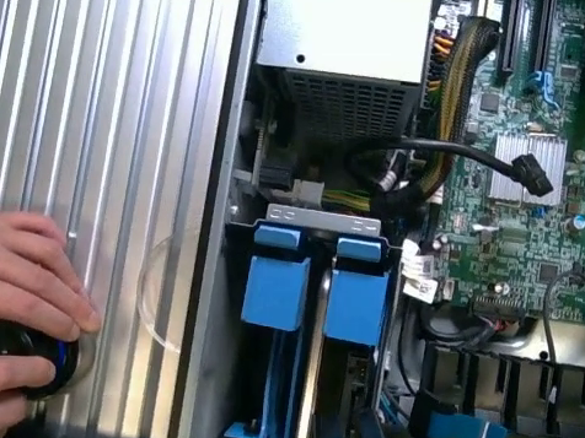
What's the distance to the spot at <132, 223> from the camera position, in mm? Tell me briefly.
The spot at <132, 223> lies at roughly 371 mm from the camera.
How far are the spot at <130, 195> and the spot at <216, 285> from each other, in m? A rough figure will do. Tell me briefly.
Measured in 3D, the distance from the spot at <130, 195> to the spot at <216, 285> is 0.22 m.
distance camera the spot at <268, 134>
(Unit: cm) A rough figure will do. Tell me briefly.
In this image, the depth of the spot at <268, 134> is roughly 21 cm.
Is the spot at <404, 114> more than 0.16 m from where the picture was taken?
Yep
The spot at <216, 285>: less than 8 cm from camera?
Nope
